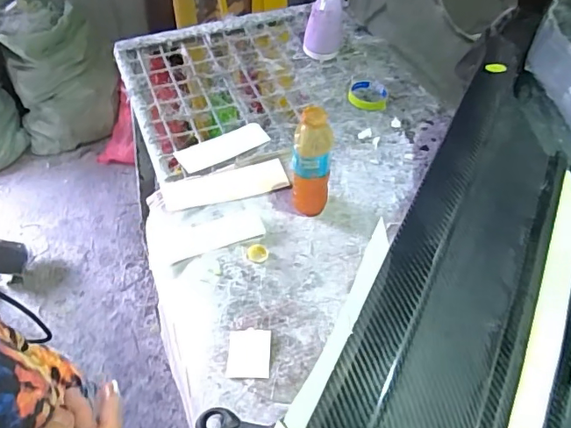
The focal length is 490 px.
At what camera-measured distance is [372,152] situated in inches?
38.47

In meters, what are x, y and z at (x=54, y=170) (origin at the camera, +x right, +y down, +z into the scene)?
(-0.967, -0.182, 2.006)

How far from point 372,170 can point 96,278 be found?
111.5cm

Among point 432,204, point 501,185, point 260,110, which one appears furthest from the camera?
point 260,110

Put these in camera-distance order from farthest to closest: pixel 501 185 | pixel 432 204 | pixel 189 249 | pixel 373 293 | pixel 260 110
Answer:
pixel 260 110 > pixel 189 249 > pixel 501 185 > pixel 432 204 > pixel 373 293

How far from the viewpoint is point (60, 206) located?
72.11 inches

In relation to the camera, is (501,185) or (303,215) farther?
(303,215)

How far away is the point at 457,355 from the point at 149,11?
199.1 cm

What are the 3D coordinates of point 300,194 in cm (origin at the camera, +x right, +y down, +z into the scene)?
(2.5, -3.5, 87.1)

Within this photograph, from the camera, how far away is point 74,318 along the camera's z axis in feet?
5.029

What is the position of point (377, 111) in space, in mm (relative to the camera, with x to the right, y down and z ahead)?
(193, -216, 1059)

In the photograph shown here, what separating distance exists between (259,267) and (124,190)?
4.348 ft

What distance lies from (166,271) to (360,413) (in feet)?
1.684

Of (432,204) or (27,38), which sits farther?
(27,38)

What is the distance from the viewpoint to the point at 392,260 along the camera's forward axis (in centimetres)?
43.8

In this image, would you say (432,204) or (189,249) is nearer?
(432,204)

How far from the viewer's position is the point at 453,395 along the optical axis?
1.308ft

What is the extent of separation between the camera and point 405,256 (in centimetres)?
43.9

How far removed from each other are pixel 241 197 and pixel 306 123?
217 millimetres

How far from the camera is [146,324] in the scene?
60.52 inches

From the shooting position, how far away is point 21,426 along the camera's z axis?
37.3 cm

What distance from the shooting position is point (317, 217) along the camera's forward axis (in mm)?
866

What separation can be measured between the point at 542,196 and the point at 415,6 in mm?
1605
